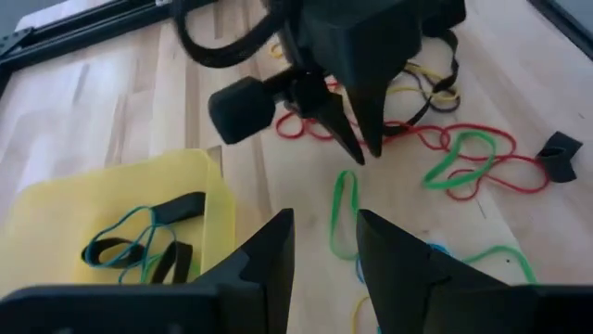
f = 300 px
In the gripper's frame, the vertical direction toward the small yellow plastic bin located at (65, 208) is down.
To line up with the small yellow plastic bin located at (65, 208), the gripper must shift left.
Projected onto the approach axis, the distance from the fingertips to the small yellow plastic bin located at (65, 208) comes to 6.2 inches.
